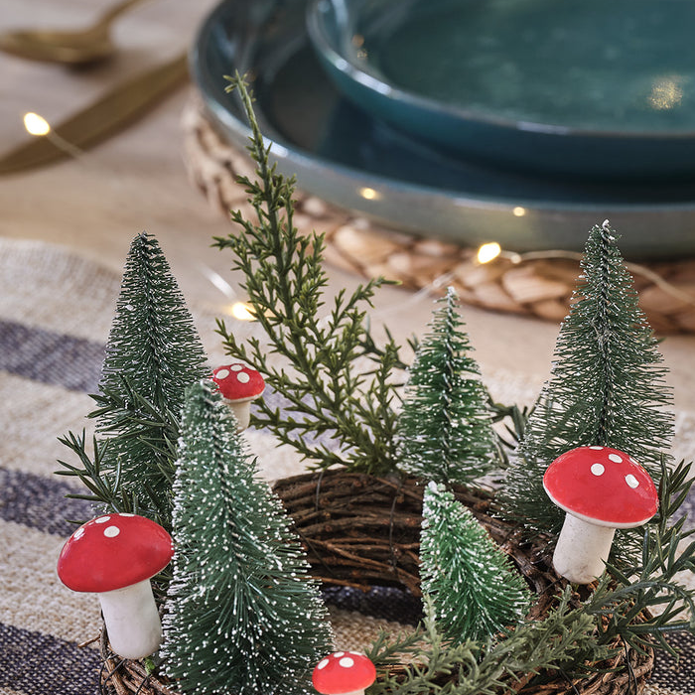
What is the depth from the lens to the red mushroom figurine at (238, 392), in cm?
62.0
